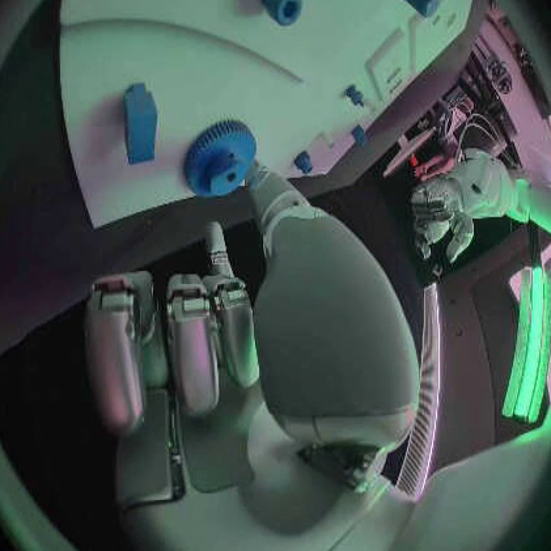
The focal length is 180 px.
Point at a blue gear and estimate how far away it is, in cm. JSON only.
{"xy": [220, 159], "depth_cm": 11.7}
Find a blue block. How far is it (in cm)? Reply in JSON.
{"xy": [139, 107], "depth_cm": 5.1}
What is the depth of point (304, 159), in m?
0.212
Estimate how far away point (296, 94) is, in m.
0.123
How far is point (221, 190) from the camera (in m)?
0.135
